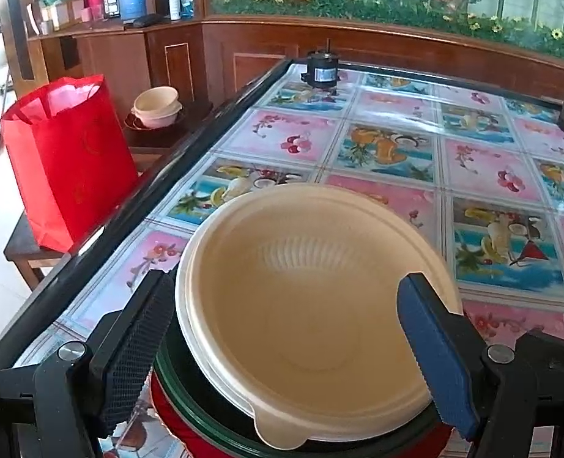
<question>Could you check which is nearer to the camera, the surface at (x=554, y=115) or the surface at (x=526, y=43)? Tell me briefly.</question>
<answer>Pretty sure it's the surface at (x=554, y=115).</answer>
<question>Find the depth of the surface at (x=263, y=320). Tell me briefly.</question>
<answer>Close to 202 mm.</answer>
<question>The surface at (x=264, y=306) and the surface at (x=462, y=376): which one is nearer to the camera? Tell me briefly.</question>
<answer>I'd say the surface at (x=462, y=376).</answer>
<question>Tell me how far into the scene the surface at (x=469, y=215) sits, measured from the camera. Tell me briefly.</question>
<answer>Somewhere near 373 mm.</answer>
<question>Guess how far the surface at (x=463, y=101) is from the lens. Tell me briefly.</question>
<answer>It's about 613 mm away.</answer>
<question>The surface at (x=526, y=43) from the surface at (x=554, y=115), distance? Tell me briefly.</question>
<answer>Just about 786 mm.</answer>
